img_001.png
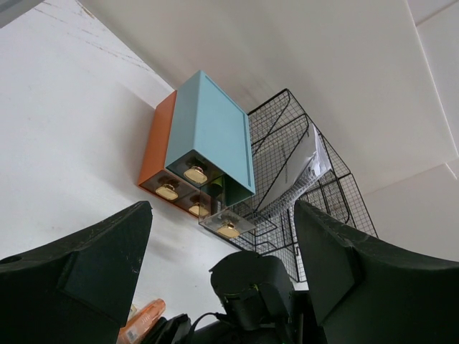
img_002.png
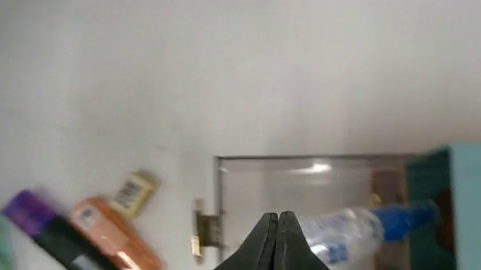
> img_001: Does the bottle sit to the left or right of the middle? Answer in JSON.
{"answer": "left"}
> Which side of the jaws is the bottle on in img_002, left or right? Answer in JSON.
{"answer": "left"}
